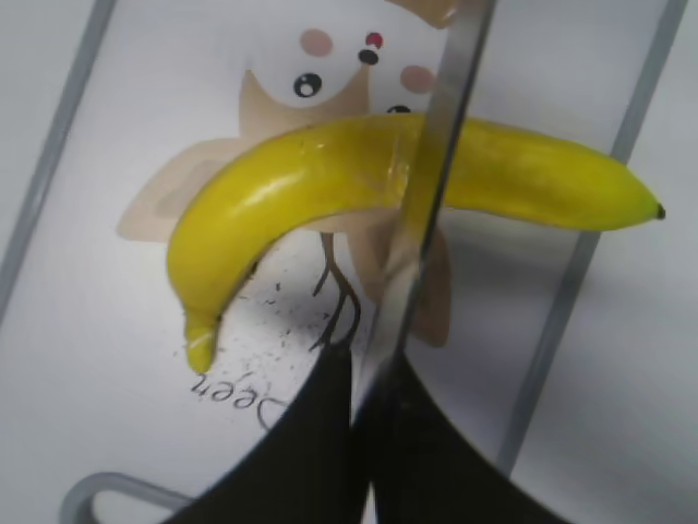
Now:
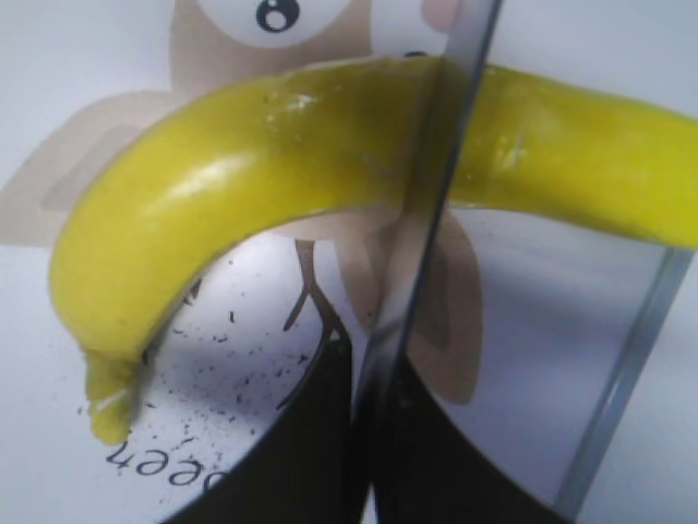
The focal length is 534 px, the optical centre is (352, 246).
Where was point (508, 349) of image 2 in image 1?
[470, 308]
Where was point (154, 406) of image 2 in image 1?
[224, 350]
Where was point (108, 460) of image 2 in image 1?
[192, 390]
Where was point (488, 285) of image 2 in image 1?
[453, 262]
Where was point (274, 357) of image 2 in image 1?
[307, 314]
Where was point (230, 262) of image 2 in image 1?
[277, 248]
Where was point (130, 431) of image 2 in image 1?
[208, 368]
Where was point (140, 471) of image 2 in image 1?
[214, 397]
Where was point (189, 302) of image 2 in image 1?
[250, 277]
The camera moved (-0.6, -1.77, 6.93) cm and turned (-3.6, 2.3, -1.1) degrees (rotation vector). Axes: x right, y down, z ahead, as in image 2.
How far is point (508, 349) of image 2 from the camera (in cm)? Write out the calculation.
Match in image 1: (470, 308)
Lens distortion: small
Corrected for the turn = (470, 308) rotated by (3.6, -2.3, 1.1) degrees = (446, 276)
Parallax in y = 276 - 349 = -73 px
Pixels from centre = 276 - 246 = 30 px
Depth = (focal length * move down - pixels from centre * move ahead) / parallax = (534 * (-1.77) - 30 * 6.93) / (-73) = (-945.18 - 207.9) / (-73) = -1153.08 / (-73) = 15.8 cm
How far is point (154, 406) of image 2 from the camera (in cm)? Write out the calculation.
Match in image 1: (224, 350)
Lens distortion: small
Corrected for the turn = (224, 350) rotated by (3.6, -2.3, 1.1) degrees = (201, 314)
Parallax in y = 314 - 406 = -92 px
Pixels from centre = 314 - 246 = 68 px
Depth = (focal length * move down - pixels from centre * move ahead) / parallax = (534 * (-1.77) - 68 * 6.93) / (-92) = (-945.18 - 471.24) / (-92) = -1416.42 / (-92) = 15.4 cm
